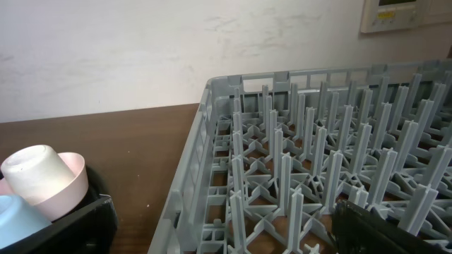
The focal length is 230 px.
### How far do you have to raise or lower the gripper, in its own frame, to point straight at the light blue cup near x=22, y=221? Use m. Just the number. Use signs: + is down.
0.118

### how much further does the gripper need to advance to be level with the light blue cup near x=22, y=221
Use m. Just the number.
0.102

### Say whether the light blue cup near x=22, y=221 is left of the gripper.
yes

